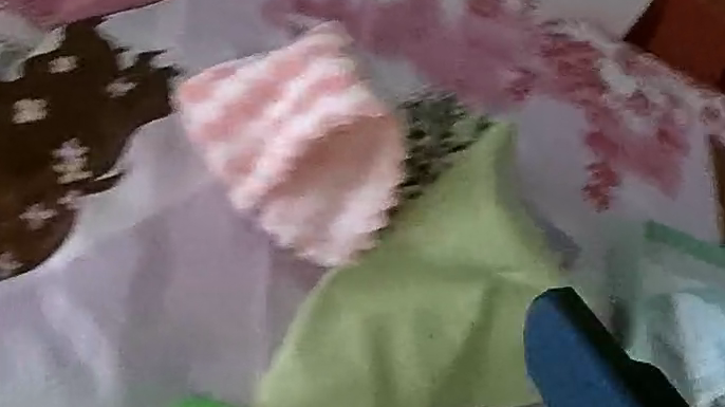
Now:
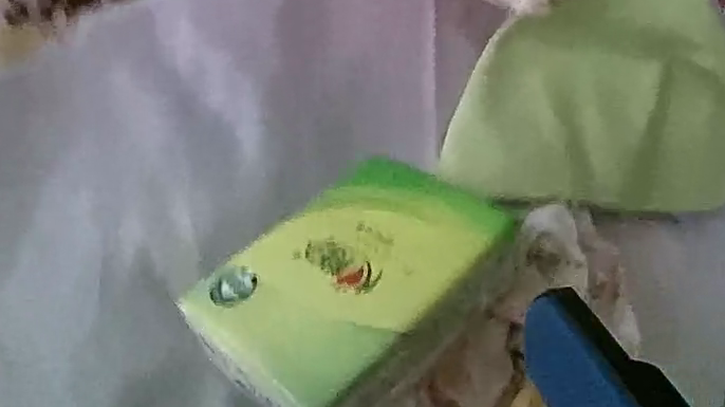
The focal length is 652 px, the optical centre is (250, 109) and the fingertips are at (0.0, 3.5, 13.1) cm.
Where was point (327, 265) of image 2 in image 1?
out of view
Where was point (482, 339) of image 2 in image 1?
out of view
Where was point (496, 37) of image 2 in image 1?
[320, 284]
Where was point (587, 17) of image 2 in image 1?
[404, 257]
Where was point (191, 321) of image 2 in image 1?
out of view
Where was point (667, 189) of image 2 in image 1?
[491, 392]
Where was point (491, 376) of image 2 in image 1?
out of view
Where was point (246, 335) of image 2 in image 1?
out of view
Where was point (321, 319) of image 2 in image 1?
out of view
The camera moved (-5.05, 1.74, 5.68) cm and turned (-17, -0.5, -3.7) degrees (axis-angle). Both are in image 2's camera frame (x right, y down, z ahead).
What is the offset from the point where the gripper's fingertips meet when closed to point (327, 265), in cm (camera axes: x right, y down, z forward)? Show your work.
In image 1: out of view, so can't triangulate
Depth ≈ 13.1 cm
Right of the camera = (x − centre x) × depth / focal length = (327 − 250) × 13.1 / 652 = 1.5 cm
Down from the camera = (y − centre y) × depth / focal length = (265 − 109) × 13.1 / 652 = 3.1 cm
From the fingertips = (right, down, depth) − fingertips = (1.5, 3.1, 13.1) − (0.0, 3.5, 13.1) = (1.5, -0.4, 0.0) cm
Is that point where the fingertips would close? yes
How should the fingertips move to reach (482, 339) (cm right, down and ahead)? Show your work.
In image 1: out of view, so can't triangulate
Depth ≈ 14.1 cm
Right of the camera ≈ 5.5 cm
Down from the camera ≈ 5.5 cm
From the fingertips = (right, down, depth) − fingertips = (5.5, 5.5, 14.1) − (0.0, 3.5, 13.1) = (5.5, 2.0, 1.0) cm
Is that point where the fingertips would close? no
